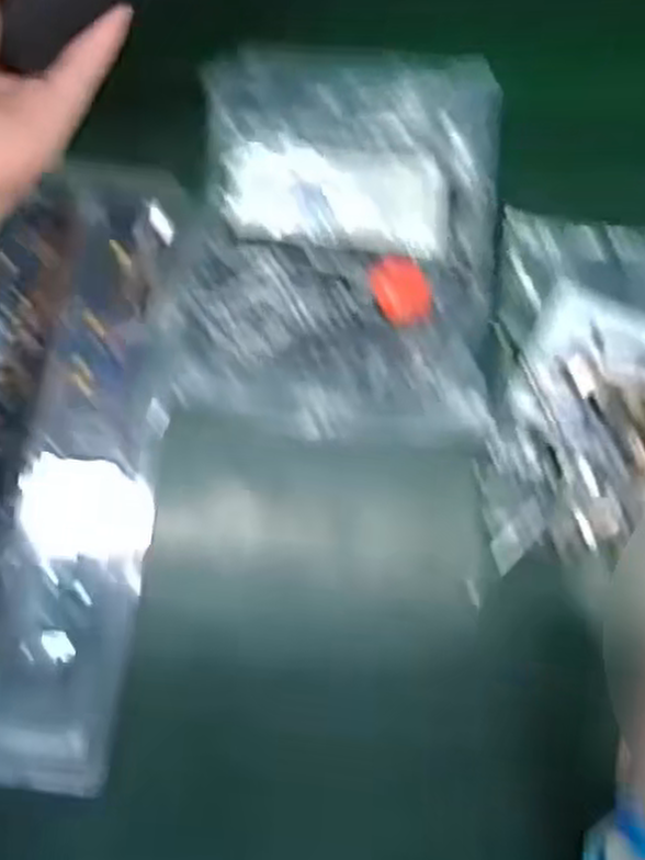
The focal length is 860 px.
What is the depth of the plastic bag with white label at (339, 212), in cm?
40.4
